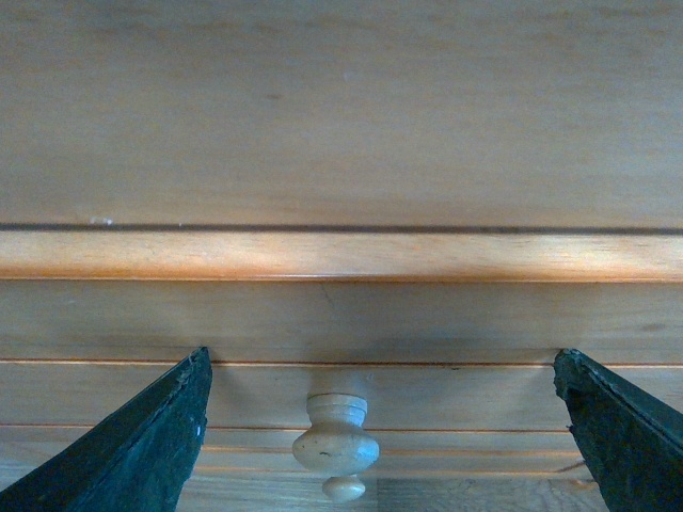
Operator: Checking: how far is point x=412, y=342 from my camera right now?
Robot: 4 inches
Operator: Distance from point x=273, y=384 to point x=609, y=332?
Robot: 3 inches
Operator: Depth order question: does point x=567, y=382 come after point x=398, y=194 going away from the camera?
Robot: yes
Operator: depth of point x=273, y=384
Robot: 4 inches
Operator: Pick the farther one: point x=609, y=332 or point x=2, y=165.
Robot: point x=609, y=332
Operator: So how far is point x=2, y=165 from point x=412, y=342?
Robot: 3 inches
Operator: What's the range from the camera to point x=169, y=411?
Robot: 3 inches
